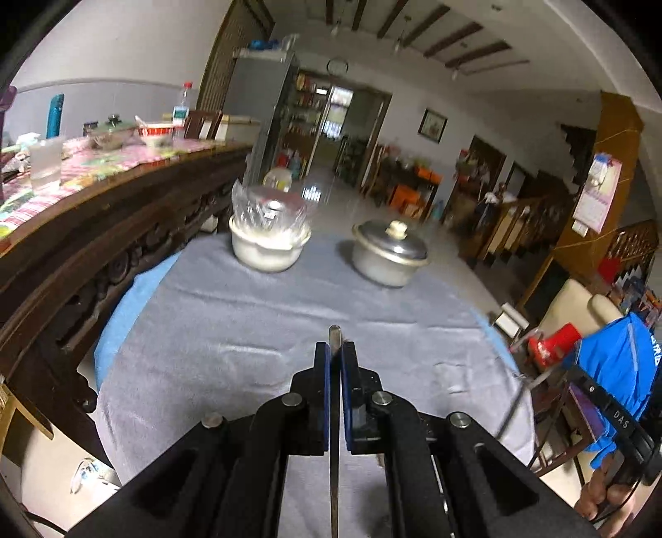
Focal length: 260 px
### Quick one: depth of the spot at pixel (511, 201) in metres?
2.57m

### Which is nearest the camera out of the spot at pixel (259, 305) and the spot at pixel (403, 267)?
The spot at pixel (259, 305)

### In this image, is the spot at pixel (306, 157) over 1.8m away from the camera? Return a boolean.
True

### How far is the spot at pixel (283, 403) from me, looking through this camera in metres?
0.08m

